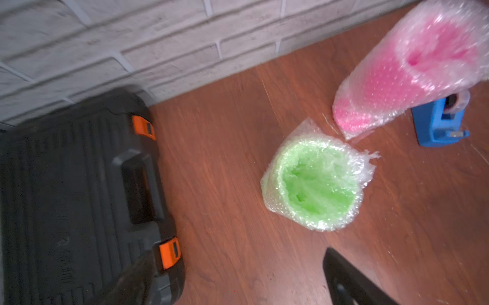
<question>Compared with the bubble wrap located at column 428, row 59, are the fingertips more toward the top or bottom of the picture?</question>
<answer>bottom</answer>
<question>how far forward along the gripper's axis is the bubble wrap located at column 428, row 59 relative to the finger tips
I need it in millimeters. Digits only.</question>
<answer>189</answer>
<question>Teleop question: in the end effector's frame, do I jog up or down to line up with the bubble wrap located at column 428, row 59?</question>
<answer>up</answer>
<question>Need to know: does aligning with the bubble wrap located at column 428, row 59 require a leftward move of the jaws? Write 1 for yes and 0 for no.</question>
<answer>0</answer>
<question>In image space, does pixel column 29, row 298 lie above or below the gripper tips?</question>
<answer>below</answer>
